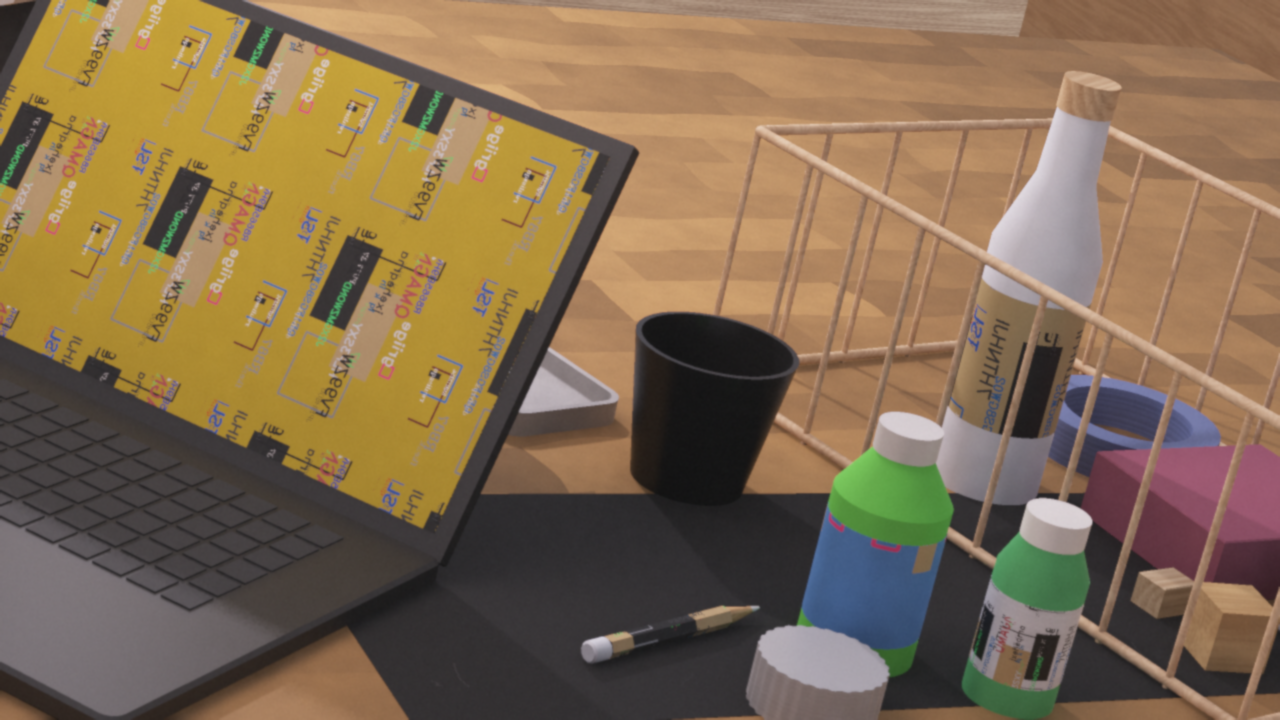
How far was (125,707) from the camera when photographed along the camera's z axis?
1.10m

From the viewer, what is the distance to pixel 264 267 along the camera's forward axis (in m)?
1.35

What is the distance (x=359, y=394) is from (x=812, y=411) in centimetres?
30.7

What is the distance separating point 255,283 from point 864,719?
0.36 metres

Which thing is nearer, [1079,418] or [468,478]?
[468,478]

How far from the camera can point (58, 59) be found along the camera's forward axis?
142.6 centimetres

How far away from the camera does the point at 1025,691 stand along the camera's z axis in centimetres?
127.7

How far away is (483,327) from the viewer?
1306 millimetres

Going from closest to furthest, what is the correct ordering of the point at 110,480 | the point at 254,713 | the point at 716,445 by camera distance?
the point at 254,713 < the point at 110,480 < the point at 716,445

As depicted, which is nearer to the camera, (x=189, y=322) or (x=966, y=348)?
(x=189, y=322)

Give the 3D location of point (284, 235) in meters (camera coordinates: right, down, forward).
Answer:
(-0.171, -0.060, 1.355)

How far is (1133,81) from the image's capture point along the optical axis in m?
2.47

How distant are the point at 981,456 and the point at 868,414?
0.357 feet

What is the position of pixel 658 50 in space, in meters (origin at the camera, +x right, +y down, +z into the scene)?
(0.015, -0.246, 2.239)

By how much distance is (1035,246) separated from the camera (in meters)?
1.46

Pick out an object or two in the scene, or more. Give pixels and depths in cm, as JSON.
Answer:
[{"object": "cap", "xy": [815, 676], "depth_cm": 122.4}, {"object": "cup", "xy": [701, 410], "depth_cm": 140.1}]

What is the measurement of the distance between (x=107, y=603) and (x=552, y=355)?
419mm

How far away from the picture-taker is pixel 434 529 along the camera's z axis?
1.29 meters
